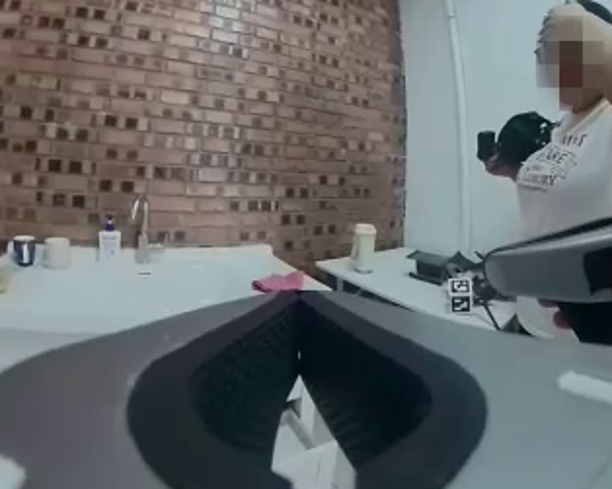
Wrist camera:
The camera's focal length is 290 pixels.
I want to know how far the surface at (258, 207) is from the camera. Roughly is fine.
About 126 centimetres

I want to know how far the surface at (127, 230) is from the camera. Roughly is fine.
About 103 centimetres

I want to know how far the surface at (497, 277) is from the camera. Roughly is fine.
About 17 centimetres

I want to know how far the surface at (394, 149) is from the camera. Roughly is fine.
About 159 centimetres

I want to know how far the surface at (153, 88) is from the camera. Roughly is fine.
About 94 centimetres

